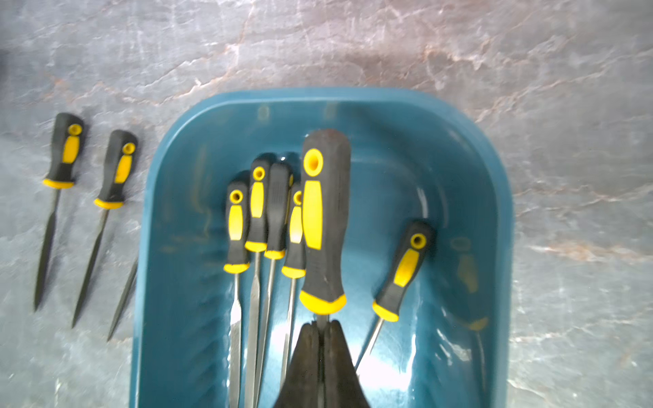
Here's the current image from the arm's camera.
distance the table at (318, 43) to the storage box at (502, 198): 15.4 centimeters.
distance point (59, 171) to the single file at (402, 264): 29.0 centimeters.
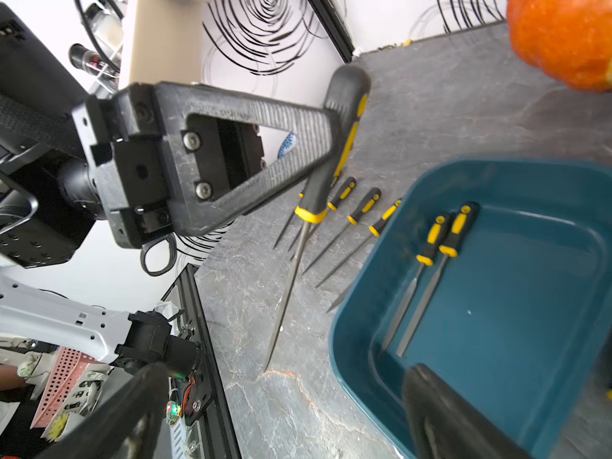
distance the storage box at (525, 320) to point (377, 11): 65.8 centimeters.
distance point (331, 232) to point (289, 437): 27.0 centimeters.
